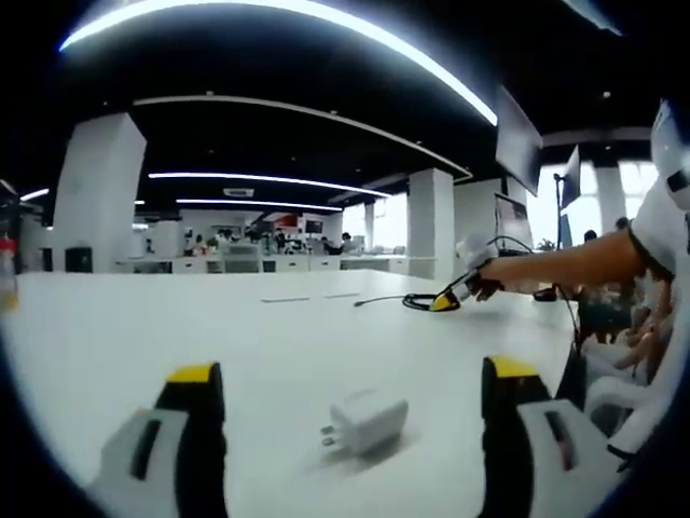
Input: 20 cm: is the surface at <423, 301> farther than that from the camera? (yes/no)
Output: Yes
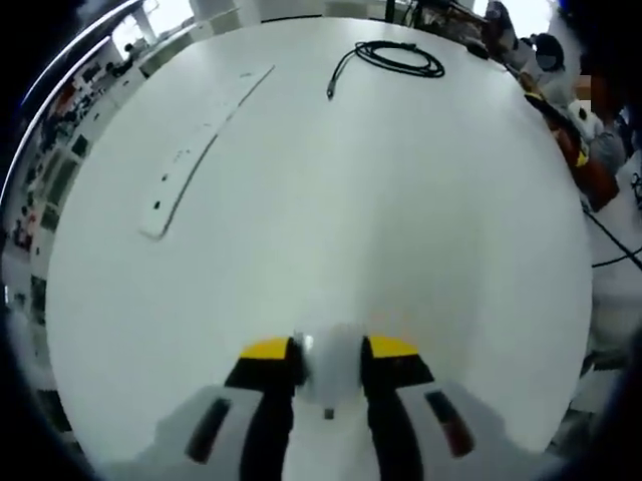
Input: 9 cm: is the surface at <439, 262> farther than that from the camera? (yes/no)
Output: Yes
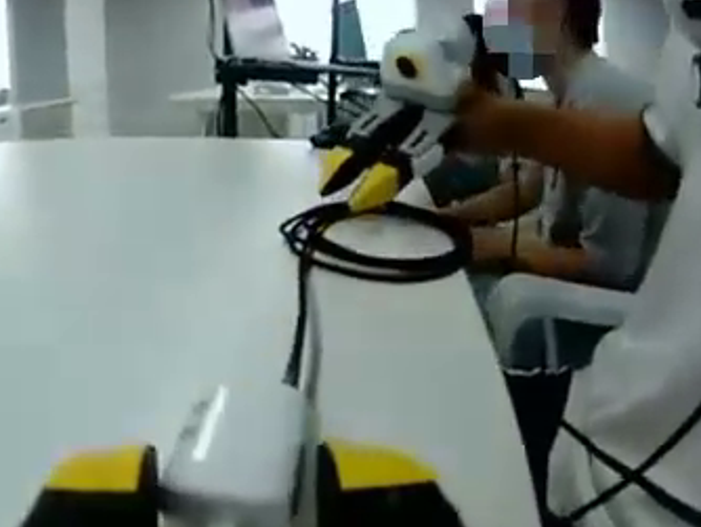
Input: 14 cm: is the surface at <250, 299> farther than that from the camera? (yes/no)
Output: Yes
